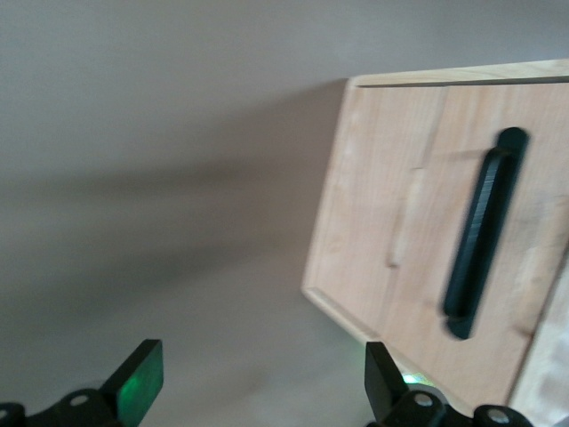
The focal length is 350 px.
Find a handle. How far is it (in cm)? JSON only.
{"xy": [502, 160], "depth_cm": 28.5}
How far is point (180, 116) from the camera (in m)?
0.393
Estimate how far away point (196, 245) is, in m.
0.454
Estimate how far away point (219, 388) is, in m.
0.544
